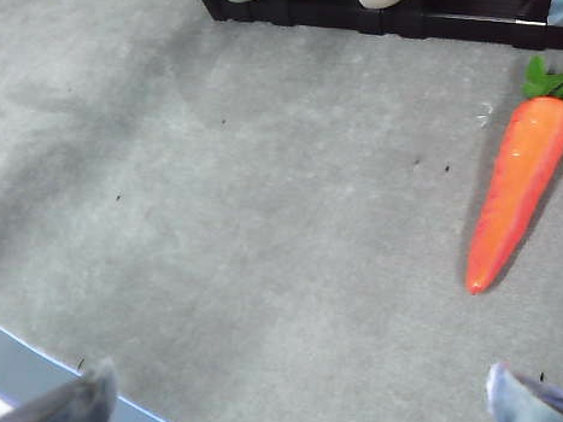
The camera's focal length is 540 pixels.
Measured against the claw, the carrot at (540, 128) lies right.
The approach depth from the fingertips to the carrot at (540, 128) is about 24.8 cm.
